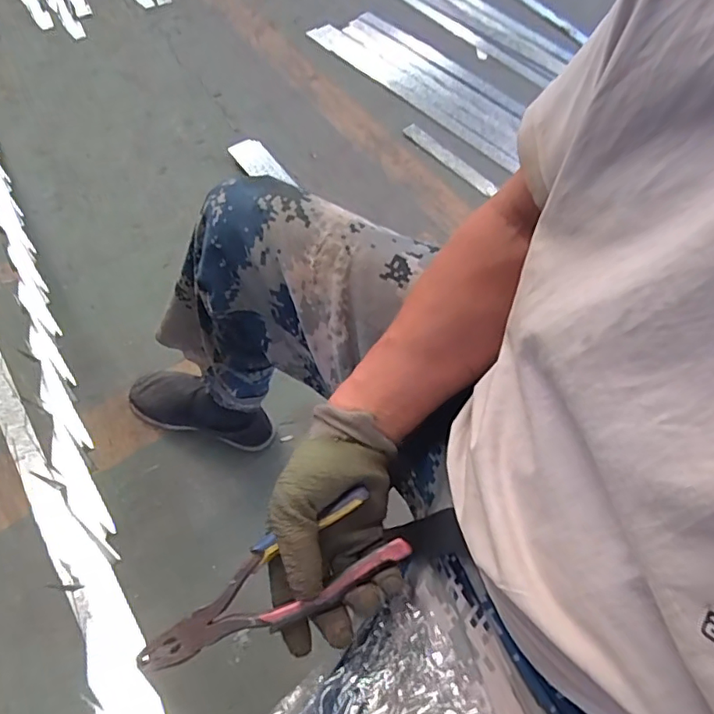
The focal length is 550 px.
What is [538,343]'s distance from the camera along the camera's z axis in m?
0.29

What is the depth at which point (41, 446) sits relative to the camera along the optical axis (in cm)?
88.1

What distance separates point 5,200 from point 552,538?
121.5 cm

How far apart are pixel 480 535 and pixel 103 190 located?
3.821 feet

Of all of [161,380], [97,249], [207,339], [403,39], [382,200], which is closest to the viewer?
[207,339]

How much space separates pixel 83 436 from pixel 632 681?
1.774ft

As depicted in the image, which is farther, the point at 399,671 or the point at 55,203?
the point at 55,203

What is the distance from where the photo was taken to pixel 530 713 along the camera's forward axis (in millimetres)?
363

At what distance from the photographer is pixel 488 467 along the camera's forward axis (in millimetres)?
329

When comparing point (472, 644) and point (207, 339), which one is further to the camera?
point (207, 339)

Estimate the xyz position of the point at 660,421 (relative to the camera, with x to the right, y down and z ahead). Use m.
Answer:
(0.117, 0.025, 0.220)

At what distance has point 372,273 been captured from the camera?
0.52 metres

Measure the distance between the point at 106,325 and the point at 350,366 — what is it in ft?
2.32

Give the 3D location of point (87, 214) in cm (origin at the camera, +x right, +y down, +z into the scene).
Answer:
(-58.6, -30.9, 115.4)

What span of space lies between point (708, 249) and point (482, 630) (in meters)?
0.30

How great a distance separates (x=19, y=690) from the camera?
27.81 inches

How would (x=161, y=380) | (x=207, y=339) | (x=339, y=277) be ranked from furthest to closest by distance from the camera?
(x=161, y=380), (x=207, y=339), (x=339, y=277)

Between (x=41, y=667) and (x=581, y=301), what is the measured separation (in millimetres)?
846

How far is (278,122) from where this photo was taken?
137.3cm

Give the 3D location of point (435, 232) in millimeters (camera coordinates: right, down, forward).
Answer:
(173, -277, 1236)

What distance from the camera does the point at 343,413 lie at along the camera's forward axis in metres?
0.43

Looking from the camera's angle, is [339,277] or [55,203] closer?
[339,277]

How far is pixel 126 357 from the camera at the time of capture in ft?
3.28
